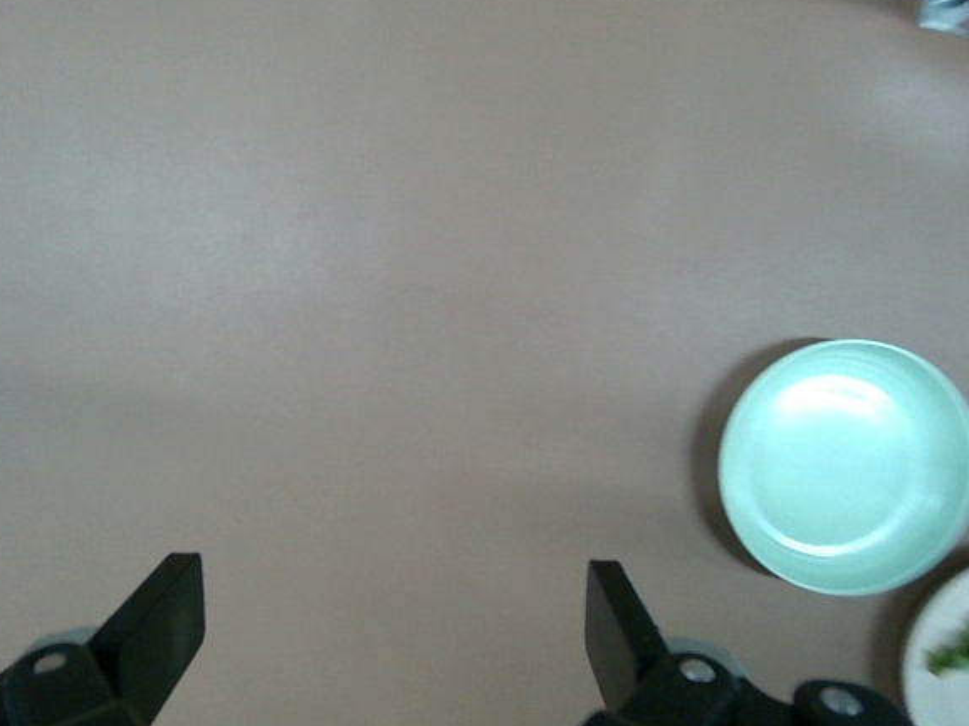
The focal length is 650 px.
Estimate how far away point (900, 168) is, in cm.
51.3
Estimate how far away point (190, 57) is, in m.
0.51
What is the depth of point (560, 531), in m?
0.53
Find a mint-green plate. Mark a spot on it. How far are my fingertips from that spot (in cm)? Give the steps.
Where the fingertips would meet: at (396, 591), depth ≈ 16.4 cm
Mint-green plate: at (843, 456), depth ≈ 51.7 cm
Ahead = object depth − fingertip depth = 51.7 − 16.4 = 35.3 cm
Right of the fingertips ≈ 33.6 cm
Down from the fingertips ≈ 2.7 cm
Total distance = √(ahead² + right² + down²) = √(35.3² + 33.6² + 2.7²) = 48.8 cm
